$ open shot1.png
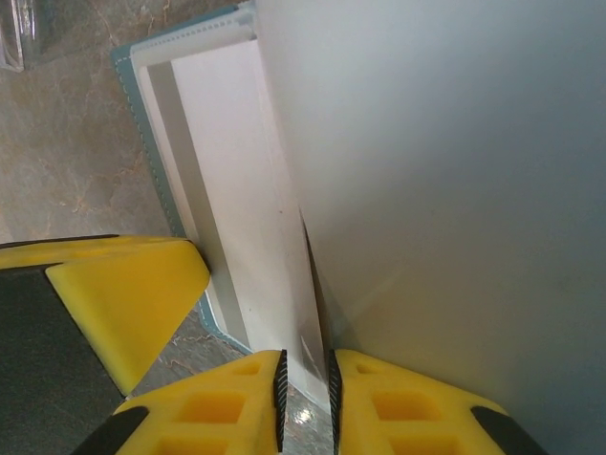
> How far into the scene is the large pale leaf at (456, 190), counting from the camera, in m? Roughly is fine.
Approximately 0.06 m.
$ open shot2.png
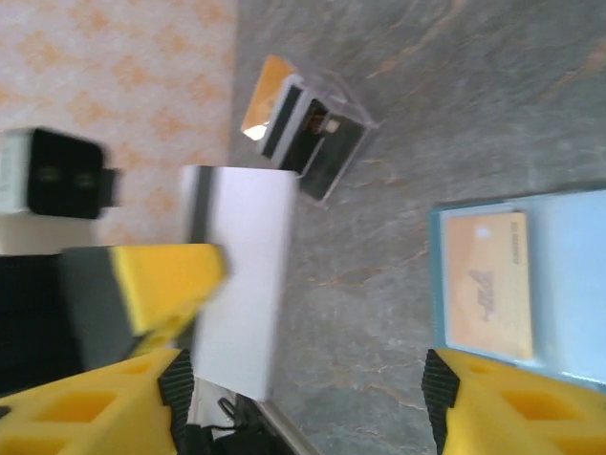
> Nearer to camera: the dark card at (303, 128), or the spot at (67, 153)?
The spot at (67, 153).
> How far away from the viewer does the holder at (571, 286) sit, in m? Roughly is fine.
Approximately 0.19 m.
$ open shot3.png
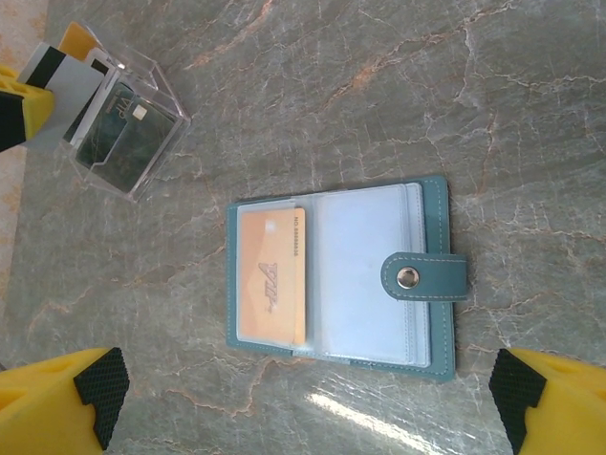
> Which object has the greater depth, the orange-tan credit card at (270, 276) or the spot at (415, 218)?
The orange-tan credit card at (270, 276).
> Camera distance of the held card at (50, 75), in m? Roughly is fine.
Approximately 0.29 m.
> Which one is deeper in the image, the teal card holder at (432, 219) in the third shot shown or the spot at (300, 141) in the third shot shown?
The spot at (300, 141) in the third shot shown.
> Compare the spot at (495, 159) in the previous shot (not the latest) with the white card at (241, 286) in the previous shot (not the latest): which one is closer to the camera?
The white card at (241, 286) in the previous shot (not the latest).
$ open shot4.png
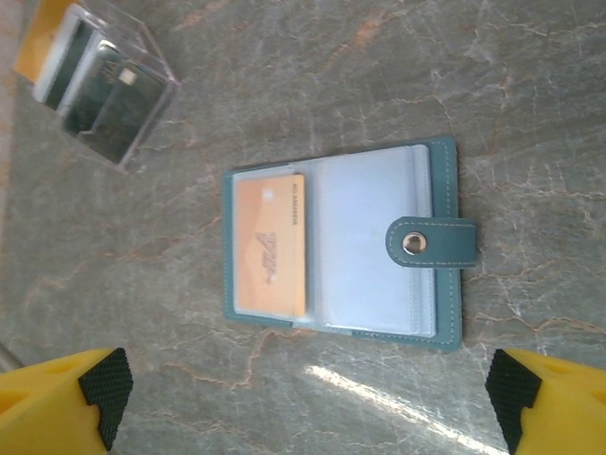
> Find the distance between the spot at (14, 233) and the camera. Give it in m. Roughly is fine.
Approximately 0.51 m.
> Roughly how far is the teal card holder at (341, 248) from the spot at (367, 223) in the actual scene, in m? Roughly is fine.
Approximately 0.02 m.
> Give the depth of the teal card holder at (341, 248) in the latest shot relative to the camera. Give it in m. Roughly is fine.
Approximately 0.21 m.
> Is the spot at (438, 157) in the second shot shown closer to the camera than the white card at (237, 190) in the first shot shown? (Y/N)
N.
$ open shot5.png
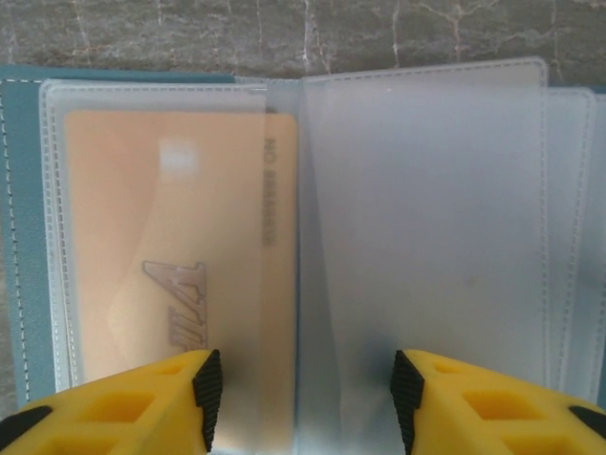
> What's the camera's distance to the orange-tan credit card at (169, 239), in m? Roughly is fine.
Approximately 0.09 m.
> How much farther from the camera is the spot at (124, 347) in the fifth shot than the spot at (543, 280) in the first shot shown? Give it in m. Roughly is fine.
0.04 m.
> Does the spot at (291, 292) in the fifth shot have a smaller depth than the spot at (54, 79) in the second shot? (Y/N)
Y.
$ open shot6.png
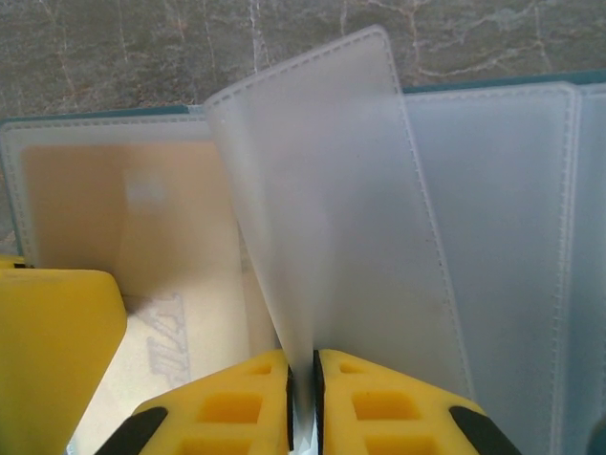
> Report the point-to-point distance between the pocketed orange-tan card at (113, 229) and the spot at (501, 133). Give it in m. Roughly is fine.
Approximately 0.10 m.
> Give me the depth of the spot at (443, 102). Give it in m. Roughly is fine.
Approximately 0.08 m.
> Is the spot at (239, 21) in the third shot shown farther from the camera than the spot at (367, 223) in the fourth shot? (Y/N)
Y.
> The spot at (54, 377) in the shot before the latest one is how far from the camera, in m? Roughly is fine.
Approximately 0.10 m.
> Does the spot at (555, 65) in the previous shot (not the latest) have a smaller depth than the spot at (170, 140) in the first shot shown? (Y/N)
Y.
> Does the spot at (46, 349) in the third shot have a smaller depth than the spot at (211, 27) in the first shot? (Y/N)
N.
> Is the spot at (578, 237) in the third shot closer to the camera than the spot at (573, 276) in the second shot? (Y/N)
Y.
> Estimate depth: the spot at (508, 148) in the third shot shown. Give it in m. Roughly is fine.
Approximately 0.18 m.
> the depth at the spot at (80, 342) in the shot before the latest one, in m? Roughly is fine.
Approximately 0.10 m.
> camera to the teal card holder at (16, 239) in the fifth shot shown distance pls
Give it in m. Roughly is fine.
Approximately 0.10 m.
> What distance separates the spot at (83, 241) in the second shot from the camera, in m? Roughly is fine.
Approximately 0.19 m.
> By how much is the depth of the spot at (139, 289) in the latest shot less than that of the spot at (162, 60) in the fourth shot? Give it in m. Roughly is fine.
0.22 m.
